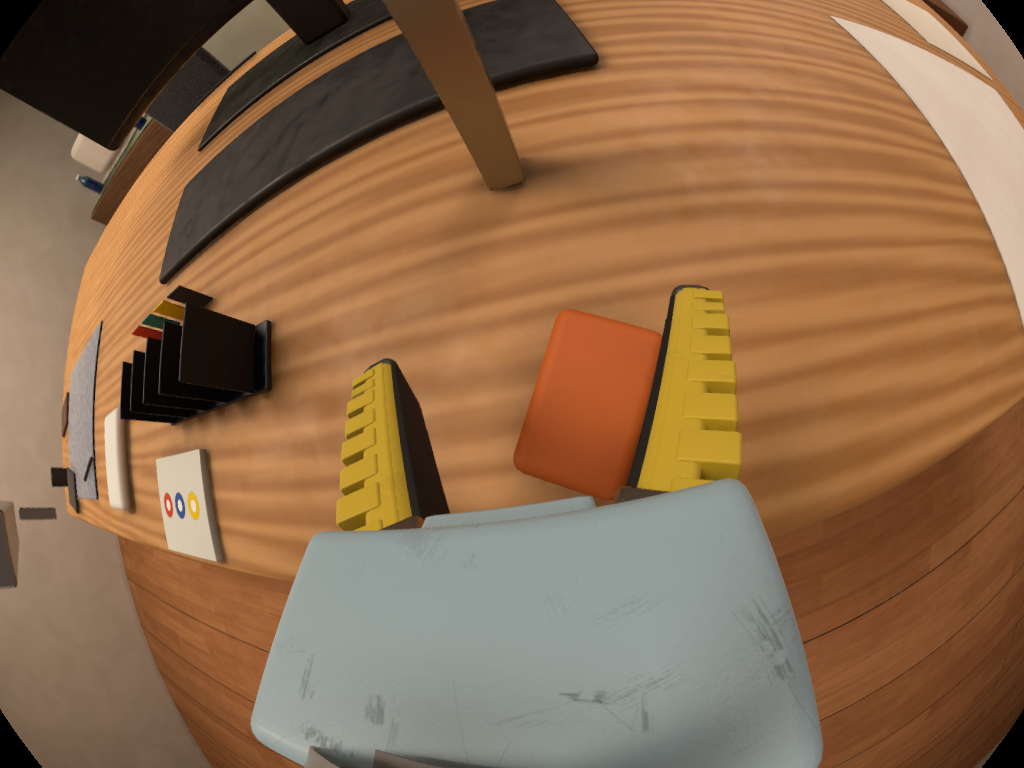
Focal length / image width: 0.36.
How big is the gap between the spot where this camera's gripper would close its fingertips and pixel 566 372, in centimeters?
4.3

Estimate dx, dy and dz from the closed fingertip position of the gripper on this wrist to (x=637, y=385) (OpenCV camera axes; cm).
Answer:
(5.2, 1.3, 3.0)

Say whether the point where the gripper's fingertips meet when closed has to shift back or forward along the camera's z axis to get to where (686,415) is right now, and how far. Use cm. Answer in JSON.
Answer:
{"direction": "back", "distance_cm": 6.9}

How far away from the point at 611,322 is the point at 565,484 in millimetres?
84

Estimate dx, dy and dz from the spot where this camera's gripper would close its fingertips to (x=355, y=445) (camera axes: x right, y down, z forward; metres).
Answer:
(-0.054, 0.030, -0.041)

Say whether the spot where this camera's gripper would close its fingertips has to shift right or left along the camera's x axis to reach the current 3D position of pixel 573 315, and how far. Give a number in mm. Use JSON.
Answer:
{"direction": "right", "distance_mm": 23}

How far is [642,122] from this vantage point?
0.781 ft

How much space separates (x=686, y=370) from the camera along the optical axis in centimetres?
8.2

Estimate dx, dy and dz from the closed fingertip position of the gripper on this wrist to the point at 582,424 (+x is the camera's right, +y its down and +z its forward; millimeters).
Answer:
(25, 32, 34)

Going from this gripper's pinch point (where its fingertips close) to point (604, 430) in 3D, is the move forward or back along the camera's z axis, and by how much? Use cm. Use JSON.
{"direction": "forward", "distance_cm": 3.1}

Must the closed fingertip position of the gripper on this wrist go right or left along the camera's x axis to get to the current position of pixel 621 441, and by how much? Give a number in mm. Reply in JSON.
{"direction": "right", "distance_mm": 44}

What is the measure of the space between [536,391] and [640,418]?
0.175ft

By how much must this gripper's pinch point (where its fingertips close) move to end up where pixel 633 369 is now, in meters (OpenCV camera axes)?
(0.050, 0.005, 0.031)

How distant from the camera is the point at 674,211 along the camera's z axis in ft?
0.734

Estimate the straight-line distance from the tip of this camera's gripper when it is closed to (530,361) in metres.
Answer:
0.096

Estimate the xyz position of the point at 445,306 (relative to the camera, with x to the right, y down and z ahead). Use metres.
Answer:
(-0.048, -0.056, 0.255)

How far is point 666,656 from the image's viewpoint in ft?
0.098

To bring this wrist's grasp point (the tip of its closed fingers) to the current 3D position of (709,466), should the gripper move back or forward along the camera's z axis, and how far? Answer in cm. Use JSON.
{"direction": "back", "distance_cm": 7.9}

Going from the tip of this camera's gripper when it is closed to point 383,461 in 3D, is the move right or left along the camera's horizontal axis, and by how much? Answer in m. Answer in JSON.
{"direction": "left", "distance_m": 0.042}

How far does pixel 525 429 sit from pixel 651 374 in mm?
68
